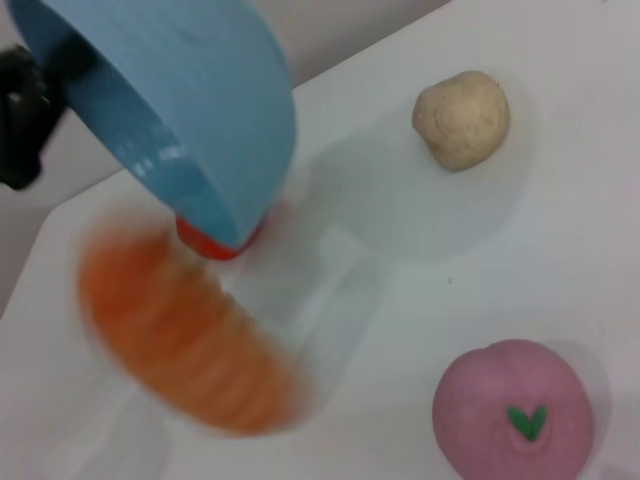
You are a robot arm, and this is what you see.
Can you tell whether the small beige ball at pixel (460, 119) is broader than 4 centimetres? Yes.
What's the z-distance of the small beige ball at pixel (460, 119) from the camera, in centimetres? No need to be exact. 35 centimetres.
